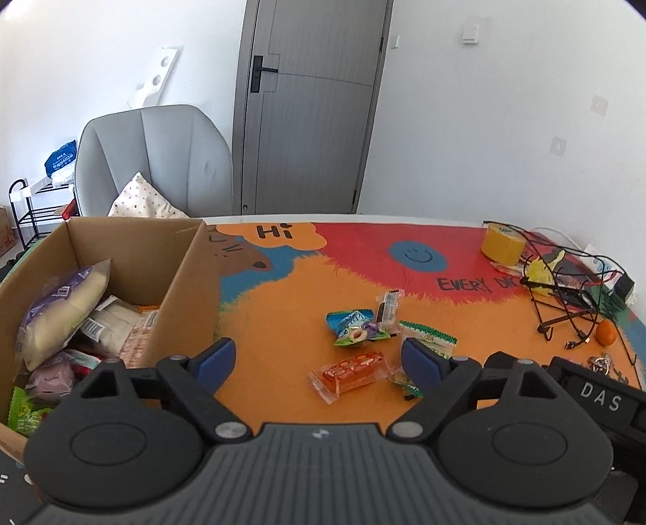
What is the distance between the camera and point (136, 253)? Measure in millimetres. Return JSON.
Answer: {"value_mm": 230}
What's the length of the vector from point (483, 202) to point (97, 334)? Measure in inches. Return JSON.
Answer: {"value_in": 44.2}
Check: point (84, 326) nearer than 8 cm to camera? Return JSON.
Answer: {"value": false}
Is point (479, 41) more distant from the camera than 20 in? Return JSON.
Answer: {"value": true}
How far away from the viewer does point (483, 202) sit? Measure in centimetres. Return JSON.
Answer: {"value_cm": 95.1}
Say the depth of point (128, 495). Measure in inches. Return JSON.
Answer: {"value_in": 1.3}
